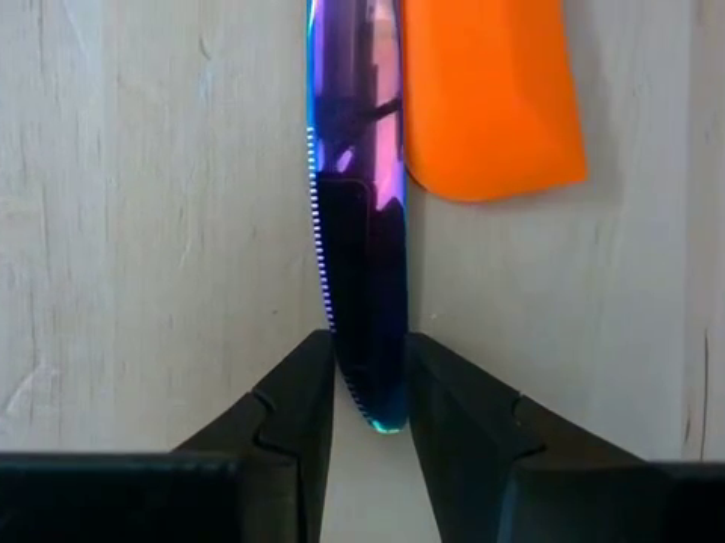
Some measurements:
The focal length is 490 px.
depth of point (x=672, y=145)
11.4 cm

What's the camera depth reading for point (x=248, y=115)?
10.2 cm

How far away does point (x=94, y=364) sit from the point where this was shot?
10.1 cm

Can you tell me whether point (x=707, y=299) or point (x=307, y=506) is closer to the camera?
point (x=307, y=506)

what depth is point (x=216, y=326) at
10.3 cm

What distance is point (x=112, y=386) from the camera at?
10.1 cm

